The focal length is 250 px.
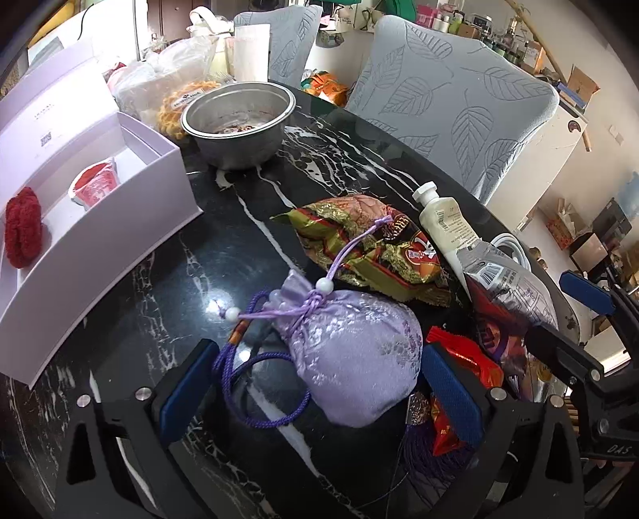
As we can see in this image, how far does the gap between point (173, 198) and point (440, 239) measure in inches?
7.17

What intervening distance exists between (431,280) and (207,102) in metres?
0.235

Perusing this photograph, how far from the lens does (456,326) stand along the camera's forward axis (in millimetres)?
136

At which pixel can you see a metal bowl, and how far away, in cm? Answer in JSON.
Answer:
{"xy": [239, 123], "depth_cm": 21.1}

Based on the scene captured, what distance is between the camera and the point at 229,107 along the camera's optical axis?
19.2cm

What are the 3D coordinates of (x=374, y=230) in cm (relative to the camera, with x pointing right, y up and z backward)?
(2.6, 1.8, -10.9)

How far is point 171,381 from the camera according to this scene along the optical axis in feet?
0.239

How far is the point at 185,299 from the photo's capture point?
13.0 centimetres

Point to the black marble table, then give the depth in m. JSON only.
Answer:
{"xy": [223, 247], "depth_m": 0.151}

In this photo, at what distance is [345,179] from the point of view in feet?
0.657

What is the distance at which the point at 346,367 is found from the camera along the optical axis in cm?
9.0

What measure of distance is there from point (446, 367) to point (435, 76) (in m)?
0.548

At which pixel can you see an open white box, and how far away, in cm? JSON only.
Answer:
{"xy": [120, 240], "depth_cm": 11.6}

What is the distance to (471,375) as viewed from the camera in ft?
0.241

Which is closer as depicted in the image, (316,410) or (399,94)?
(316,410)

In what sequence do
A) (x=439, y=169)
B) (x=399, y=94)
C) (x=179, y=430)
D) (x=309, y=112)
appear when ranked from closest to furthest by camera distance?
(x=179, y=430), (x=439, y=169), (x=309, y=112), (x=399, y=94)

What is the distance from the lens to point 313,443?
97mm

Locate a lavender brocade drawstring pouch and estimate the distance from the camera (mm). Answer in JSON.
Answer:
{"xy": [352, 351], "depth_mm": 91}

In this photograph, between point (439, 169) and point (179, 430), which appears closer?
point (179, 430)

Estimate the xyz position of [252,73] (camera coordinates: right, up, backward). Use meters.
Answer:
(-0.091, 0.273, -0.249)

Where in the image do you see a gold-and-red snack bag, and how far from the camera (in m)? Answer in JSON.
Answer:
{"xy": [379, 255], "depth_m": 0.094}

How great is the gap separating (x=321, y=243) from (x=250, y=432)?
0.325 ft

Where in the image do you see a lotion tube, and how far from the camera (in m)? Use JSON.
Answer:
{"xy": [443, 224], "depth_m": 0.156}
